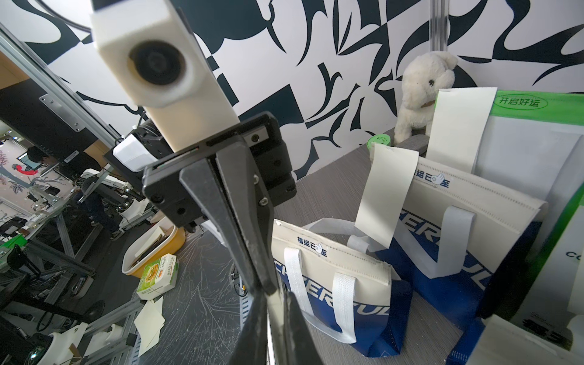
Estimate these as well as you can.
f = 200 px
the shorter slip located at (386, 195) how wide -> approx. 6.4 centimetres
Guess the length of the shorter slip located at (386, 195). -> approx. 13.6 centimetres
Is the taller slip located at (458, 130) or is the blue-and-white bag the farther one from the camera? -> the taller slip
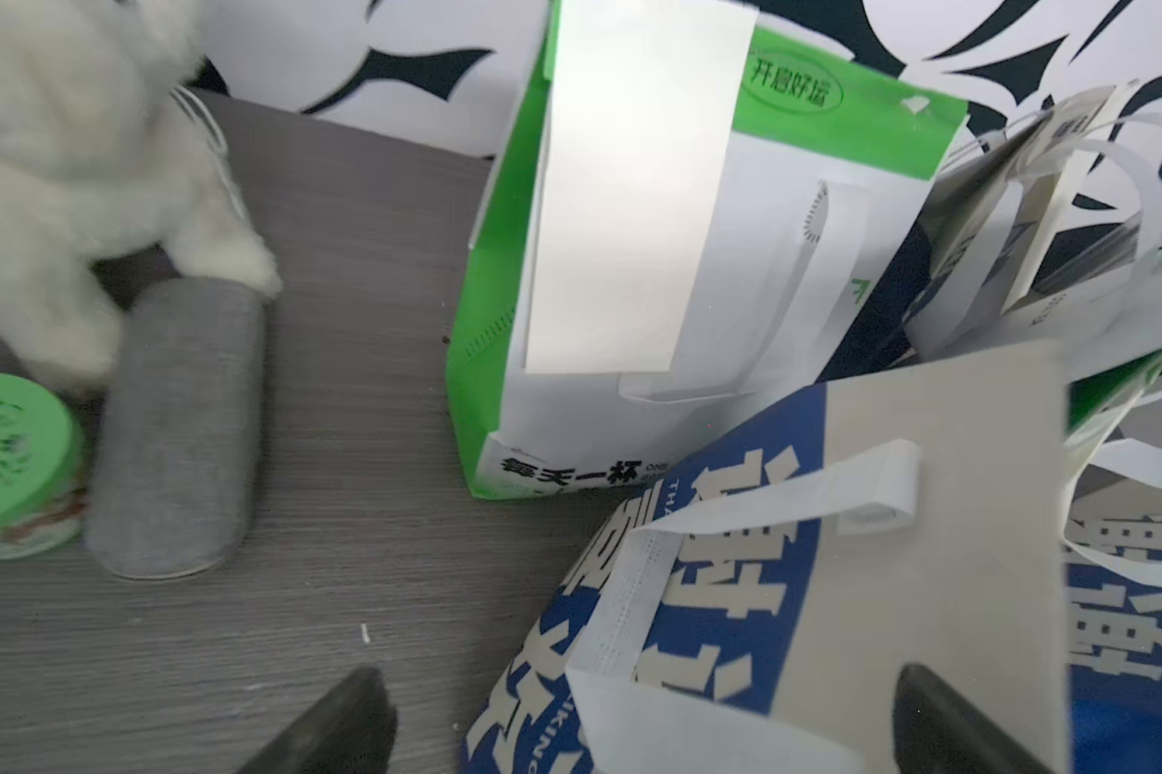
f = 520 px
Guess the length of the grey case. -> approx. 15.2 centimetres
